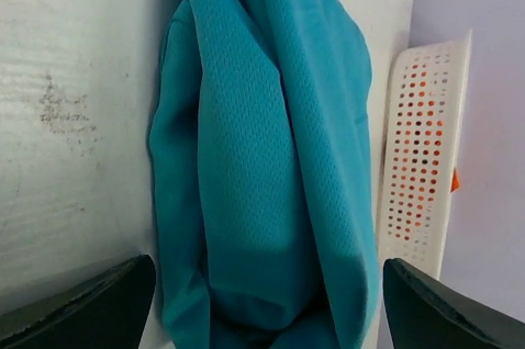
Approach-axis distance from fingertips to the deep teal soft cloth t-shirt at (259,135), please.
2.0cm forward.
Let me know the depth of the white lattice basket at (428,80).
About 49.7cm from the camera.
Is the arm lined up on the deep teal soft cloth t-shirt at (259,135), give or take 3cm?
no
